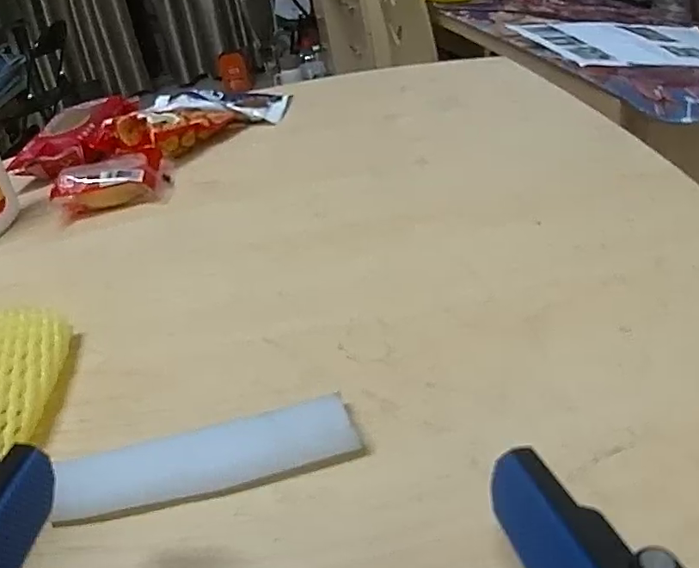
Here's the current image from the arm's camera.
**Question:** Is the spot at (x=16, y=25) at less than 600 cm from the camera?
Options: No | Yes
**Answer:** Yes

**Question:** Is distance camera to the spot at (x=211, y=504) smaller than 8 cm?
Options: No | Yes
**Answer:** No

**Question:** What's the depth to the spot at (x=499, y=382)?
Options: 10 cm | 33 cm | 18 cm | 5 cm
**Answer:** 18 cm

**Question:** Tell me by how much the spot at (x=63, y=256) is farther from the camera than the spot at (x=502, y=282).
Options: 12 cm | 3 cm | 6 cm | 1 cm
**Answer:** 6 cm

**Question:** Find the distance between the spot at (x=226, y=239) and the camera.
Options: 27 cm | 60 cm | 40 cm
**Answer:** 27 cm

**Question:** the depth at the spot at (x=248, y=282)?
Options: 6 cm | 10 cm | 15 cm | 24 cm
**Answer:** 24 cm

